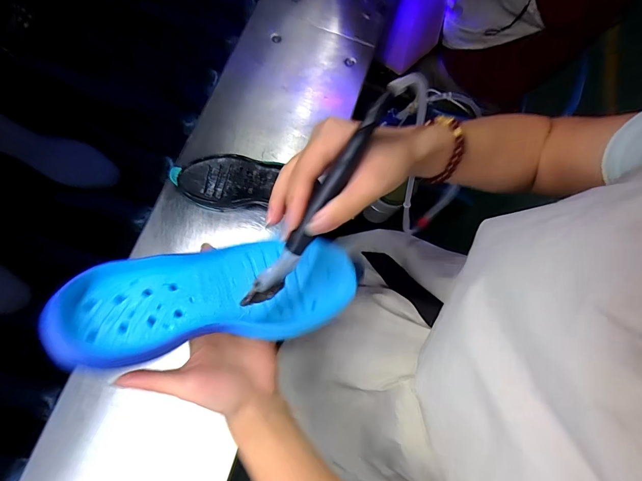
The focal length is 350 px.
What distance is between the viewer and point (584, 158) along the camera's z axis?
28.9 centimetres

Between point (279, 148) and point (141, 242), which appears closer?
point (141, 242)

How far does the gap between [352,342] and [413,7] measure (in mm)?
736

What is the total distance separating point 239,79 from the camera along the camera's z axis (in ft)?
1.953

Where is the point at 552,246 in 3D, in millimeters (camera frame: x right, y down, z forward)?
(135, 4, 203)

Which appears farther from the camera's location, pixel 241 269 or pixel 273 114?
pixel 273 114

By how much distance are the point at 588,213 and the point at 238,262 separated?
25.3cm

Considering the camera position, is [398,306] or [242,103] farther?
[242,103]

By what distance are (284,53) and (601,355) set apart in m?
0.654

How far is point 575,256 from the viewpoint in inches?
7.27

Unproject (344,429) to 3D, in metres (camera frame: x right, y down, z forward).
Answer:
(0.029, 0.228, 0.419)

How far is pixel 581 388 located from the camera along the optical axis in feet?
0.506

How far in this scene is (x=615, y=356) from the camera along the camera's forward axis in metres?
0.154

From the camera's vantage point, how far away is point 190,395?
0.269m

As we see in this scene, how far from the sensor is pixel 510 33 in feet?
2.238

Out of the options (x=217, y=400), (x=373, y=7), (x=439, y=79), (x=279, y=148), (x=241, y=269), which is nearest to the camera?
(x=217, y=400)

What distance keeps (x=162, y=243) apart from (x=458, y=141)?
0.420 metres

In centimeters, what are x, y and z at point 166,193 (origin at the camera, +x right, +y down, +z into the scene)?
(-23.3, -7.0, 52.4)

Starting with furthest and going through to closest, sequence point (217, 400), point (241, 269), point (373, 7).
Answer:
1. point (373, 7)
2. point (241, 269)
3. point (217, 400)

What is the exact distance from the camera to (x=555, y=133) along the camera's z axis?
0.317 metres

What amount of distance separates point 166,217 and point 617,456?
1.730 feet

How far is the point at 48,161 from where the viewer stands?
53.4 cm

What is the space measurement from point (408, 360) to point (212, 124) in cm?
46.3
